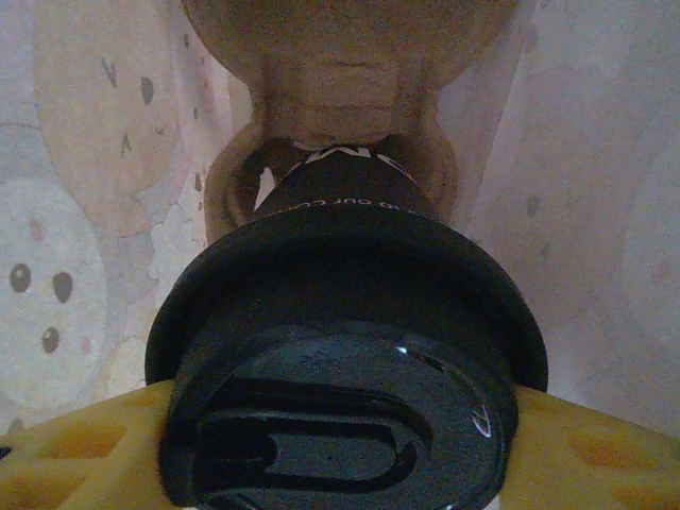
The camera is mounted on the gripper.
is the camera less than 120 millimetres away from the takeout coffee at (340, 352)
A: No
B: Yes
B
How much is the distance from the takeout coffee at (340, 352) to the surface at (500, 359)?
A: 19 millimetres
B: 30 millimetres
B
What's the camera depth reading for the surface at (338, 445)?
A: 146 millimetres
B: 74 millimetres
B
Given 90 millimetres, is the surface at (336, 299) nearer the camera than that?
A: Yes
B: No
A
